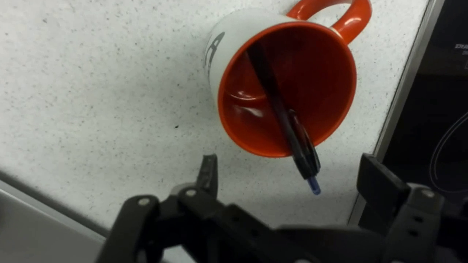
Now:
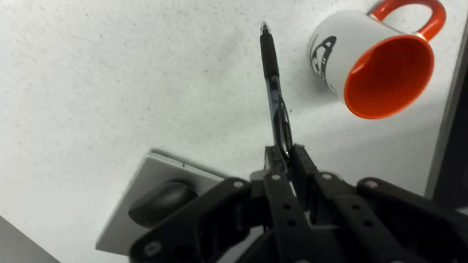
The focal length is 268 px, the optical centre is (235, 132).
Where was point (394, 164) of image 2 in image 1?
hidden
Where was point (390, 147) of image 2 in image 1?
[298, 210]
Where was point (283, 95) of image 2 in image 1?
[169, 100]
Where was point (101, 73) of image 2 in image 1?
out of view
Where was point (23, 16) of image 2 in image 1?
out of view
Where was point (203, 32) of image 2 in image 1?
out of view
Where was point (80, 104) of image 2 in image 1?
out of view
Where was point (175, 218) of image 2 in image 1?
on the gripper
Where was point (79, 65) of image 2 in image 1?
out of view
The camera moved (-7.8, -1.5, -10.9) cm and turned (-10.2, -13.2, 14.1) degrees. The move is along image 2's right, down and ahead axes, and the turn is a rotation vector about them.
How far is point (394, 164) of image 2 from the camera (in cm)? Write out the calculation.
In image 1: hidden, so can't triangulate
Depth by eye ≈ 45.3 cm
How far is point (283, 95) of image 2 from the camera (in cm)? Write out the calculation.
In image 1: (169, 100)
Lens distortion: small
Without the rotation = (169, 100) rotated by (10.2, 13.2, -14.1) degrees = (219, 62)
Disparity in x = 219 − 283 = -64 px
Pixels from centre = 219 − 235 = -16 px
Depth = (focal length × move right − pixels from centre × move ahead) ÷ disparity = (268 × (-7.8) − (-16) × (-10.9)) ÷ (-64) = (-2090.4 − 174.4) ÷ (-64) = -2264.8 ÷ (-64) = 35.4 cm
